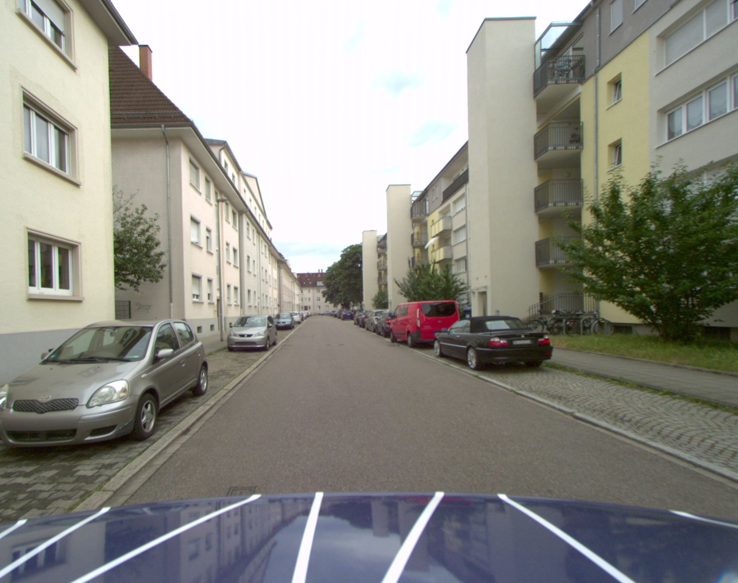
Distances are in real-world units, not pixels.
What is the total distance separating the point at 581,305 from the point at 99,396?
22.8m

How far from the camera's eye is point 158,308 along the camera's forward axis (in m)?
16.0

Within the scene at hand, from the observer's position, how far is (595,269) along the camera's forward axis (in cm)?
1144

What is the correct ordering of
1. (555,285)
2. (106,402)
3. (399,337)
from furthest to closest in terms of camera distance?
(555,285) > (399,337) > (106,402)

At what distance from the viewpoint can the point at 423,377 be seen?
350 inches

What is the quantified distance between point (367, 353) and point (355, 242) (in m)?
68.0

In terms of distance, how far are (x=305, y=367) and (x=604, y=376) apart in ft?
23.8

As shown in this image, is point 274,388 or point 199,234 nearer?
point 274,388

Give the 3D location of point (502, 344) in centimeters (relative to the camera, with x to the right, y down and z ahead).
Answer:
(306, 128, 889)

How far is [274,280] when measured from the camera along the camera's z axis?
51529mm

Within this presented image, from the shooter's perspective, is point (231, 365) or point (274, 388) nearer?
point (274, 388)

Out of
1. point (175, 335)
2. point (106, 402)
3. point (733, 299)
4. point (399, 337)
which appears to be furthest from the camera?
point (399, 337)

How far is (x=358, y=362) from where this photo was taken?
11113mm

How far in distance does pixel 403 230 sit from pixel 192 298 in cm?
3046

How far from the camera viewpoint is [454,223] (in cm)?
3532

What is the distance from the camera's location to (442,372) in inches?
382

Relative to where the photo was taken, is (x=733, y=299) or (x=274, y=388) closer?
(x=274, y=388)

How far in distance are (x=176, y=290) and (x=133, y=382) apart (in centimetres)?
1392

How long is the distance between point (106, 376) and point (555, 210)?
20469 millimetres

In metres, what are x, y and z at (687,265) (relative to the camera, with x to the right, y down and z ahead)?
(7.98, -0.59, 10.40)

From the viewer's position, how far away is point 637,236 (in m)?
10.7

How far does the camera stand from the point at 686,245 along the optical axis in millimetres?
9770

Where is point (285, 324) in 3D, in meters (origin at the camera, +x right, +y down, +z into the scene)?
(-7.04, 2.75, 28.42)
